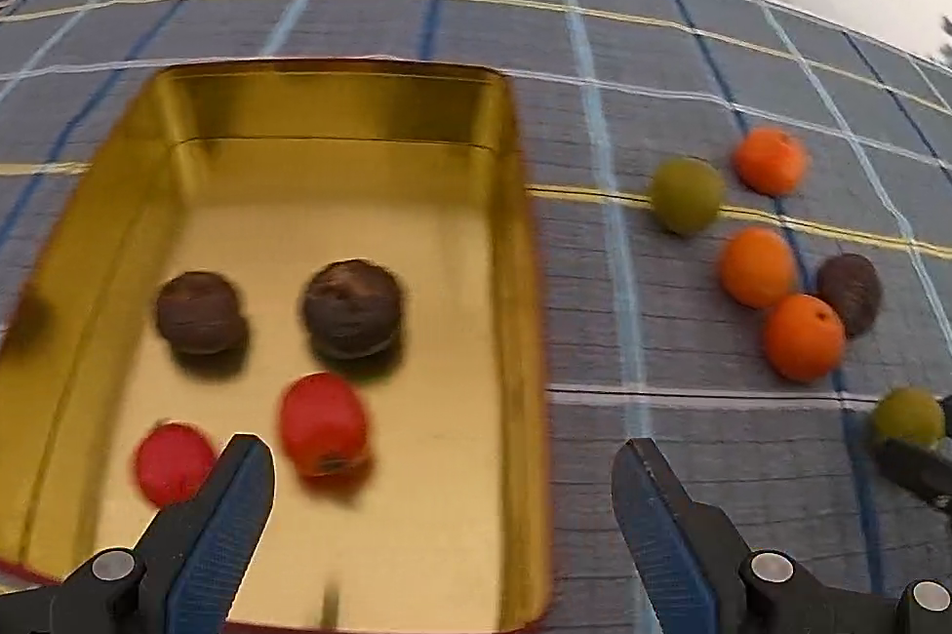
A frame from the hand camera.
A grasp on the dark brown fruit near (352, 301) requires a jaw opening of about 3.6cm.
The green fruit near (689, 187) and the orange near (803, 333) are 8.4cm apart.
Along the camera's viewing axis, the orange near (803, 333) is 21.0cm out.
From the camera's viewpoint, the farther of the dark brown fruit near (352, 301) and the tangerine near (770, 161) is the tangerine.
